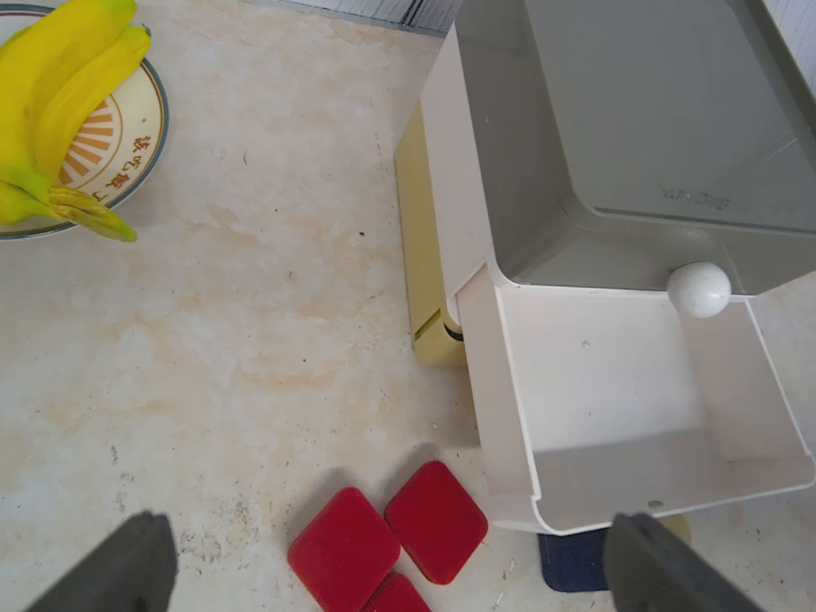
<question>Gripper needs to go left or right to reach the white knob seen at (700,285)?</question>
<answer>right</answer>
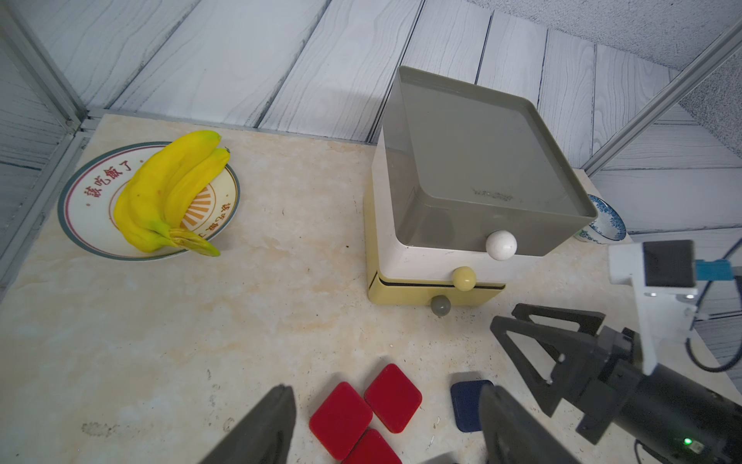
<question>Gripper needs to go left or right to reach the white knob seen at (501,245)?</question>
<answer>right</answer>
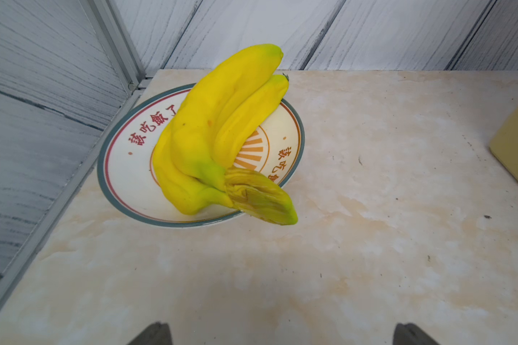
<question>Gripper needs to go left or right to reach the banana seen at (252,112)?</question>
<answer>left</answer>
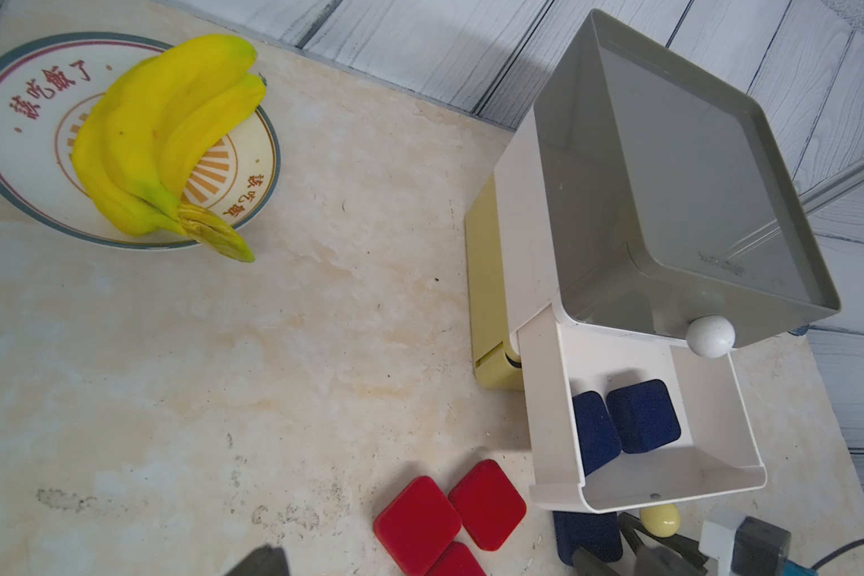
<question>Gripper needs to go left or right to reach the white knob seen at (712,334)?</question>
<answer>right</answer>
